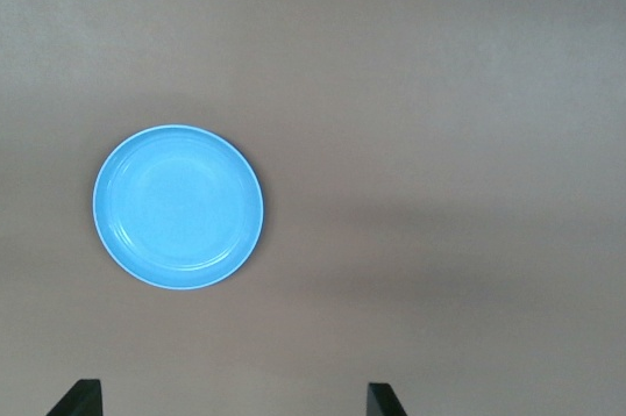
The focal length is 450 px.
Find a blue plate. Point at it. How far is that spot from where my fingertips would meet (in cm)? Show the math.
Where the fingertips would meet: pixel (238, 391), depth ~ 16.4 cm
Blue plate: pixel (178, 196), depth ~ 54.0 cm
Ahead = object depth - fingertip depth = 54.0 - 16.4 = 37.6 cm
Right of the fingertips ~ -9.6 cm
Down from the fingertips ~ -9.6 cm
Straight-line distance = sqrt(ahead**2 + right**2 + down**2) = sqrt(37.6**2 + (-9.6)**2 + (-9.6)**2) = 40.0 cm
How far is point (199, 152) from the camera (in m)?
0.525
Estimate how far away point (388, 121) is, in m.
0.533
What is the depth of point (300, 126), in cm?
53.0
